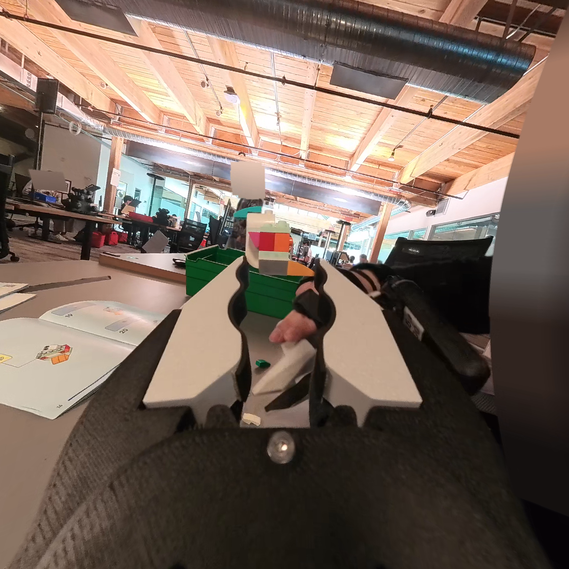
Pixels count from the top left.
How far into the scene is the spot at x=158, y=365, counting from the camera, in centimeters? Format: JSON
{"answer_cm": 7.2}

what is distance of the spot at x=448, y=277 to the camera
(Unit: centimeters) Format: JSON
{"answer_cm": 36.5}

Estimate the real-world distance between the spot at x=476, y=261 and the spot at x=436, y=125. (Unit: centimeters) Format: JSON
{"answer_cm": 509.7}

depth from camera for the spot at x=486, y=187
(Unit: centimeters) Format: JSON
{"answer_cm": 483.8}

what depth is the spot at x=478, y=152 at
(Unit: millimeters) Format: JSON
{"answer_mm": 4521}

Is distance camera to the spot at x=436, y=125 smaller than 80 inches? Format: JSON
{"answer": false}

